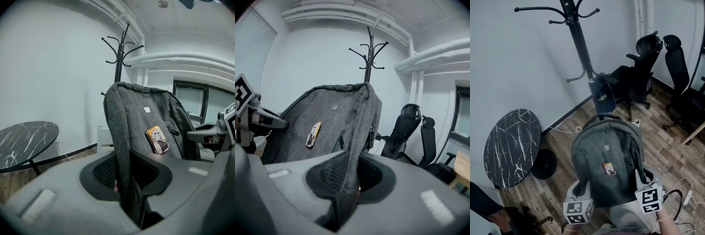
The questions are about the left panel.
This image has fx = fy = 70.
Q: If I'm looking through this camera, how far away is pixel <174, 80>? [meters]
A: It's roughly 1.386 meters from the lens.
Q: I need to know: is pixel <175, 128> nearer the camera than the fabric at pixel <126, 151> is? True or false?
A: False
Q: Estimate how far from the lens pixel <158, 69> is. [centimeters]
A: 140.9 centimeters from the camera.
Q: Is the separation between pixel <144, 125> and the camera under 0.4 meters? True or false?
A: True
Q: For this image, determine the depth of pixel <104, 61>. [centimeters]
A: Somewhere near 113.7 centimeters.
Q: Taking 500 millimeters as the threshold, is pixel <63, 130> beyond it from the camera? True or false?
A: True
